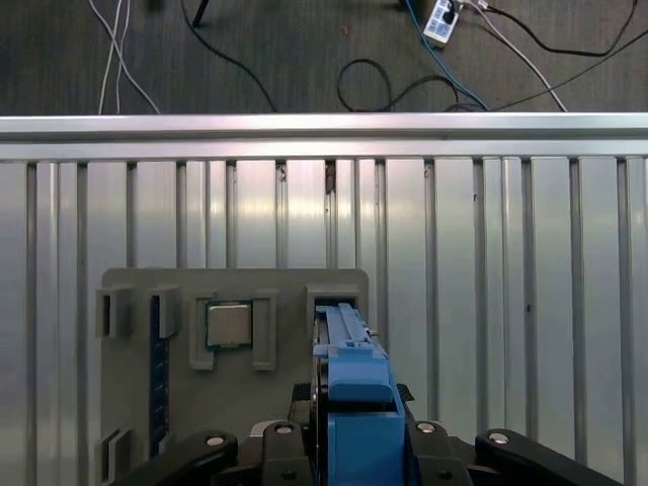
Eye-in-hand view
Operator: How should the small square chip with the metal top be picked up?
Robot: Hold it gently by its edges and avoid touching the contacts underneath.
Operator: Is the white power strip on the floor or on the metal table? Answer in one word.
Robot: Floor
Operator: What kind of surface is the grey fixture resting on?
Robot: A grooved metal table
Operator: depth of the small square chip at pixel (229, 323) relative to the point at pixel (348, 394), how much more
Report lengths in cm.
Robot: 18.2 cm
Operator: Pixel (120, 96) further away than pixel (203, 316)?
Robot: Yes
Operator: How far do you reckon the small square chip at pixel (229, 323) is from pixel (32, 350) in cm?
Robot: 16.5 cm
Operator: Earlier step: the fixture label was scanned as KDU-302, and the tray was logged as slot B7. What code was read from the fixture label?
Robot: KDU-302
